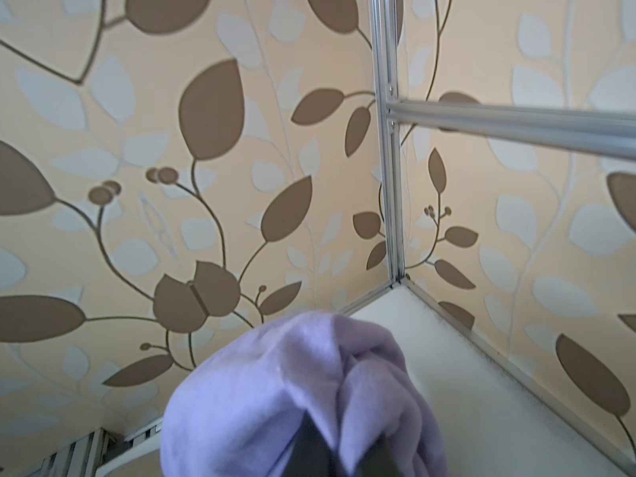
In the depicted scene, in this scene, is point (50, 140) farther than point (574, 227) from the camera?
Yes

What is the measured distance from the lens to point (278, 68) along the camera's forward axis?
1.437ft

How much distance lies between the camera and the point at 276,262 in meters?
0.591

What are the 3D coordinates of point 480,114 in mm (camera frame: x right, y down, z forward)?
(234, -167, 362)

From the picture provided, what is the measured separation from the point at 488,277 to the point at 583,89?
0.304 metres

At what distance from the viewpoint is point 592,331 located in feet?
1.123

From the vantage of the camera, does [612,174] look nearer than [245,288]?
Yes

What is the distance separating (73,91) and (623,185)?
65.9 cm

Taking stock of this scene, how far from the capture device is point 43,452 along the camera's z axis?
55.7 centimetres

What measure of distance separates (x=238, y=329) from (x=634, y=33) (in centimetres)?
72.4

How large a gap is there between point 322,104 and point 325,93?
19 millimetres

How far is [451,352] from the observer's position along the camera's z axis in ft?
1.722

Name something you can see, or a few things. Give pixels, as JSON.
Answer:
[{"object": "fabric", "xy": [301, 392]}]

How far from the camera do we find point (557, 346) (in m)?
0.398

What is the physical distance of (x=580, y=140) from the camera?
10.55 inches

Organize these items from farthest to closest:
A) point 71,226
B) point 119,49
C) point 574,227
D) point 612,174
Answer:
point 71,226, point 119,49, point 574,227, point 612,174

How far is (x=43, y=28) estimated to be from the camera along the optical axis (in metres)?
0.335

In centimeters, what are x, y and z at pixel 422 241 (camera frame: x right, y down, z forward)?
(24.7, 0.6, 60.7)
